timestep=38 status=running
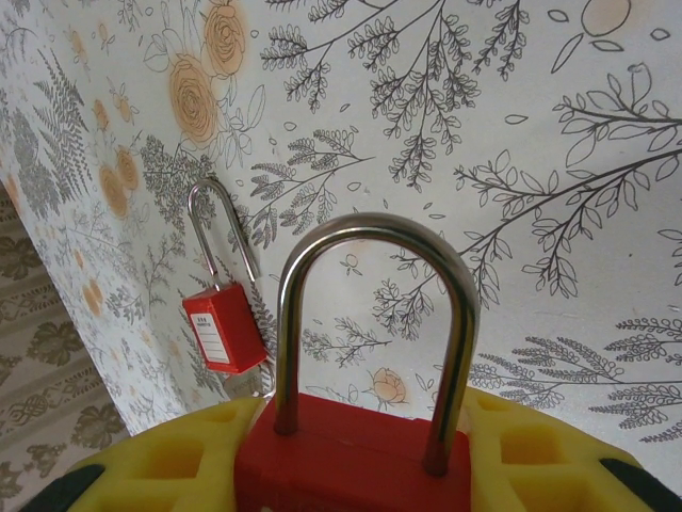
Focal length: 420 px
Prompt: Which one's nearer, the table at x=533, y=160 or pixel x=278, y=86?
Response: the table at x=533, y=160

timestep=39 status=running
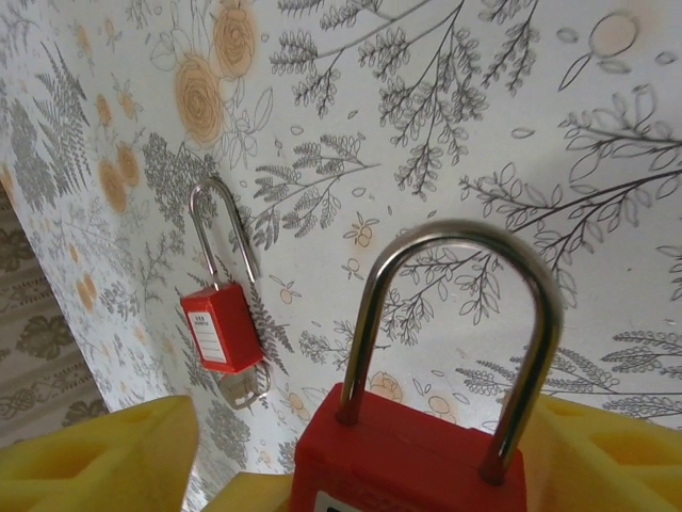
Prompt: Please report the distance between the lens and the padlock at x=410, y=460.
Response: approximately 0.075m

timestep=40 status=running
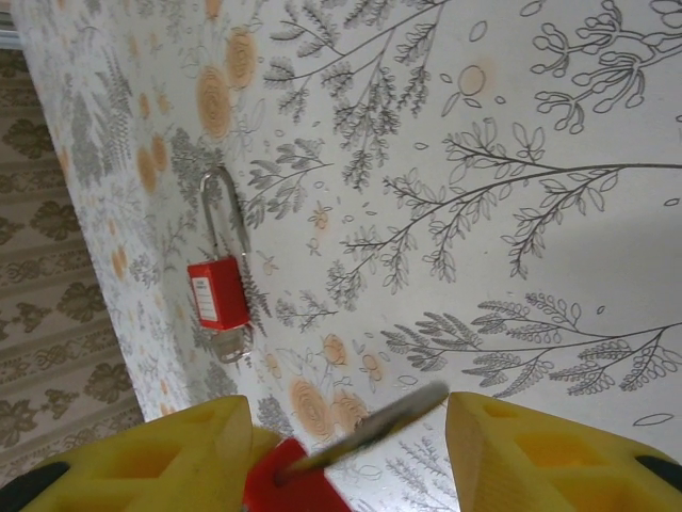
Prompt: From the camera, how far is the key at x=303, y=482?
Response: approximately 0.112m

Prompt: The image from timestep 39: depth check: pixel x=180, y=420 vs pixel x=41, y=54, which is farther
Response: pixel x=41, y=54

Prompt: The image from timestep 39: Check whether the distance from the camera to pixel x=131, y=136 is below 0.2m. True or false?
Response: false

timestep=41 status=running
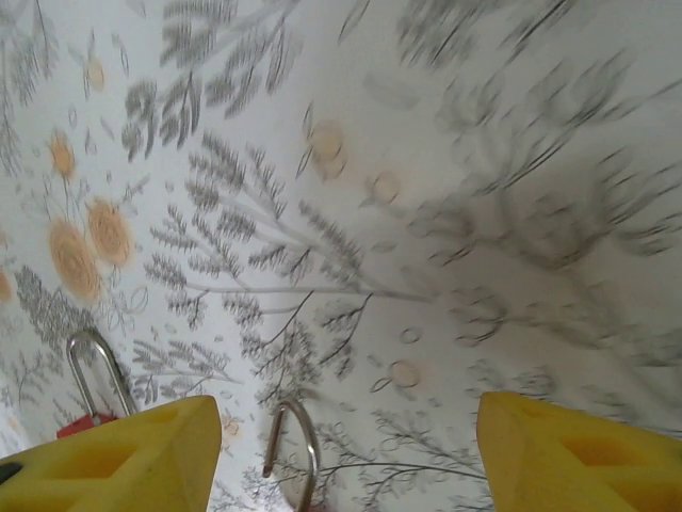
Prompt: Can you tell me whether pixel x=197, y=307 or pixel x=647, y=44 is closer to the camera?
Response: pixel x=647, y=44

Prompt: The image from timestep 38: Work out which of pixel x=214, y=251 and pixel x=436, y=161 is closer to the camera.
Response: pixel x=436, y=161

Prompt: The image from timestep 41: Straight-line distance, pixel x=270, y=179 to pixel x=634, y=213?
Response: approximately 0.091m

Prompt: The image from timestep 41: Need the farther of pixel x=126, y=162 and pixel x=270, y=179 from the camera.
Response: pixel x=126, y=162

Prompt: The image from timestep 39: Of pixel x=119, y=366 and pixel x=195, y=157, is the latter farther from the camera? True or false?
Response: false

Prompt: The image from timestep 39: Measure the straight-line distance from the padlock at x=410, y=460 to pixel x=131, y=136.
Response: approximately 0.261m

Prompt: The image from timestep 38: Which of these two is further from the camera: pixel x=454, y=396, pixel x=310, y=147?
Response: pixel x=310, y=147

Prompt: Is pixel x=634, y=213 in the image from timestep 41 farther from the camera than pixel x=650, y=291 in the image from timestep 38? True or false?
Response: false

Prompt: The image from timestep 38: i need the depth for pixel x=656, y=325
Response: approximately 0.103m

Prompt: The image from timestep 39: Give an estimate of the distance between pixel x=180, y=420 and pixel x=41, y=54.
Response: approximately 0.355m

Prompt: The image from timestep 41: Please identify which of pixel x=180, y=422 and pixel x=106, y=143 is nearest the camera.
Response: pixel x=180, y=422

